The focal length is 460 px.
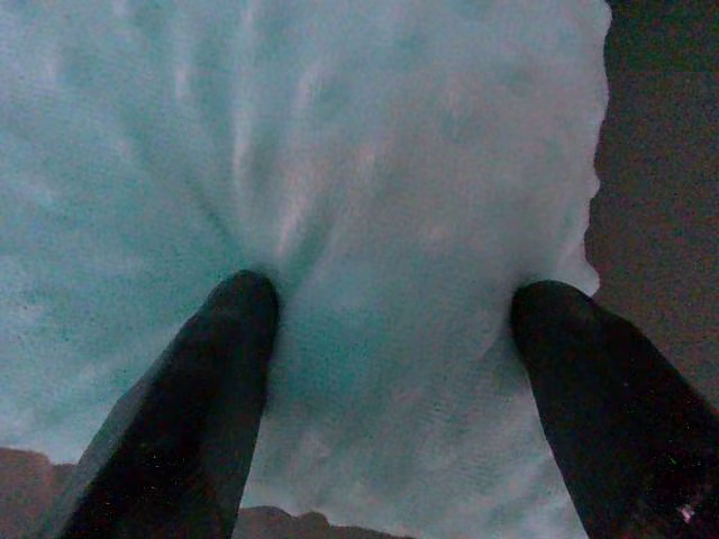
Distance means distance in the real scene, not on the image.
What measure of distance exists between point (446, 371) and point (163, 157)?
7.3 centimetres

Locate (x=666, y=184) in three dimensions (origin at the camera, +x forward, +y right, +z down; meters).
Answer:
(0.123, 0.083, -0.022)

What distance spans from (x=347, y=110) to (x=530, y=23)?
1.59 inches

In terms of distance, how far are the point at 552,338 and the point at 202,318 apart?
0.062 metres

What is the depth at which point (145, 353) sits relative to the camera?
0.323 feet

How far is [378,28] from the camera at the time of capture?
8.2cm

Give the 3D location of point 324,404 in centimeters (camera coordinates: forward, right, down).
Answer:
(9.5, -0.7, 2.9)

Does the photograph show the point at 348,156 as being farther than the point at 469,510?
No

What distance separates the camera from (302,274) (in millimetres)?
92

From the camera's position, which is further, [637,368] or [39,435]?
[39,435]

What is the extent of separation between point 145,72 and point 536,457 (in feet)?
0.377

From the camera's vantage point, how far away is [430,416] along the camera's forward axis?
0.098 m

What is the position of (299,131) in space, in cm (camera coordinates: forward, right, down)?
(8.6, -1.1, -2.5)

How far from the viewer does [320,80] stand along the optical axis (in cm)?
8.4

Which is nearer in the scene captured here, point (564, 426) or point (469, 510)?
point (564, 426)

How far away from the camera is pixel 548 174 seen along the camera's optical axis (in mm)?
95

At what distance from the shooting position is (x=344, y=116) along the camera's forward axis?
0.084 m

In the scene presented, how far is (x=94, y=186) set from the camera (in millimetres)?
93

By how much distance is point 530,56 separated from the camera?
90 mm

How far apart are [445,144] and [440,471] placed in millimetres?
71

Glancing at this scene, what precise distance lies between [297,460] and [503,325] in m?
0.054
